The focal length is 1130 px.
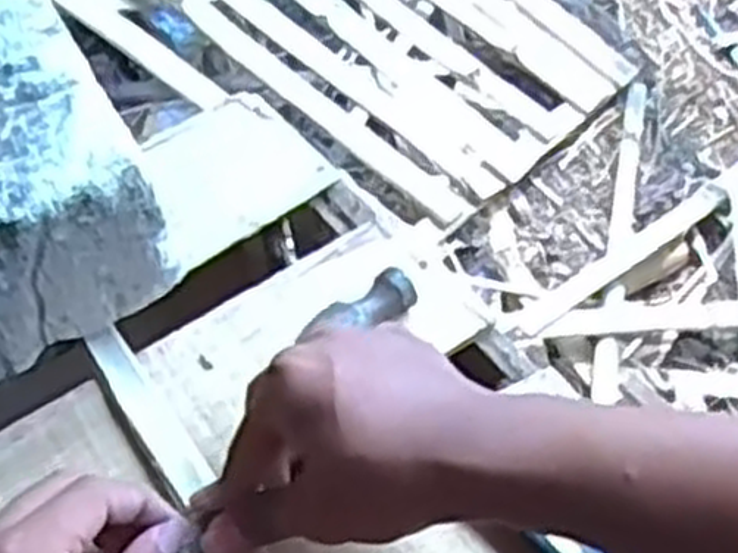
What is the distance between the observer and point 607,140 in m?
1.096

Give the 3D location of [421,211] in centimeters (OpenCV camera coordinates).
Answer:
(4.5, -5.8, 100.0)

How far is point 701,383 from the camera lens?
3.177 ft

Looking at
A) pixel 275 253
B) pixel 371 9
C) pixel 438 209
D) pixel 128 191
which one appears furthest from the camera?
pixel 371 9

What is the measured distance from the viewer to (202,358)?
22.10 inches

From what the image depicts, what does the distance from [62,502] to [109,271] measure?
12.2 cm

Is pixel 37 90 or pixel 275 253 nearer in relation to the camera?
pixel 37 90

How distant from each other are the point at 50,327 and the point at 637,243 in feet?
2.025

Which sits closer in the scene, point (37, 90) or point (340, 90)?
point (37, 90)

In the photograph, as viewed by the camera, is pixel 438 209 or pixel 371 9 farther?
pixel 371 9

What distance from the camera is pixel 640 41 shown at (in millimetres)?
1165

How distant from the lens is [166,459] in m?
0.521

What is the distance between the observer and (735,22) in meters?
1.196

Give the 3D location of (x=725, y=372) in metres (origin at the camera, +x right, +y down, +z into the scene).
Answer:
(0.300, 0.081, 0.971)

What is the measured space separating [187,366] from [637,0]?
2.680ft

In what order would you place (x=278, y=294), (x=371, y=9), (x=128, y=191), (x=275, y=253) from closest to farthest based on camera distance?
(x=128, y=191) < (x=278, y=294) < (x=275, y=253) < (x=371, y=9)

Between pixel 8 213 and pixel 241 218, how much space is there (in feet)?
0.509

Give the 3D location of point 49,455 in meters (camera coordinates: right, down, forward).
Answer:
(-0.152, 0.085, 0.530)

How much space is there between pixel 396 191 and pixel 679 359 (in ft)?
0.940

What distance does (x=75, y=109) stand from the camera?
514 mm

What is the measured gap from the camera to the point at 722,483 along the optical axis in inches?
14.15

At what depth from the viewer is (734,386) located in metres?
0.963
